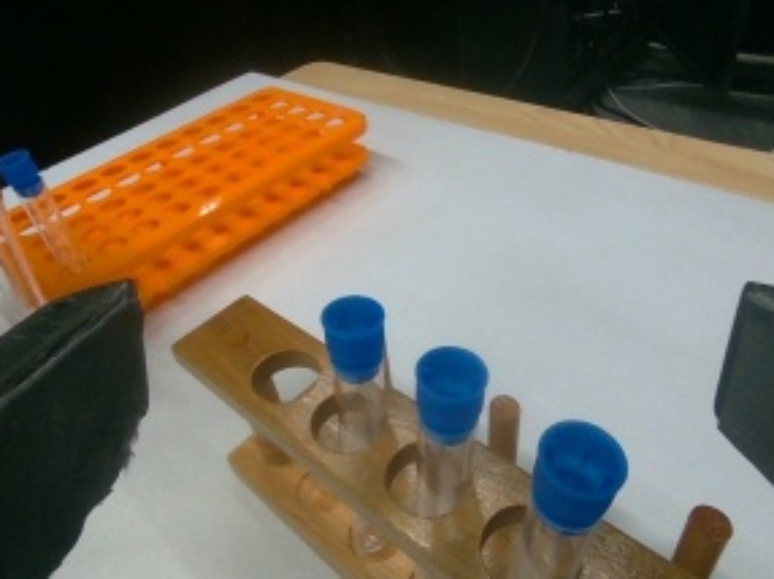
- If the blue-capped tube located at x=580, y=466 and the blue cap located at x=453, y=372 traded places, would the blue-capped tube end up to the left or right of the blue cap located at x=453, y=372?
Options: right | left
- left
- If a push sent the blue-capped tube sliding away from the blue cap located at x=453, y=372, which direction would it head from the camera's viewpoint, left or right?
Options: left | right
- right
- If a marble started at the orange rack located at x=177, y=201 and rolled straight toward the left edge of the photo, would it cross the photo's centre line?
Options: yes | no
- no
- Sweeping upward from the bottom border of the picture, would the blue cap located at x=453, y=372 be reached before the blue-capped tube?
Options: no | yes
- no
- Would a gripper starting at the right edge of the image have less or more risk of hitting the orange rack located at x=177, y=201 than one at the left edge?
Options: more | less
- less
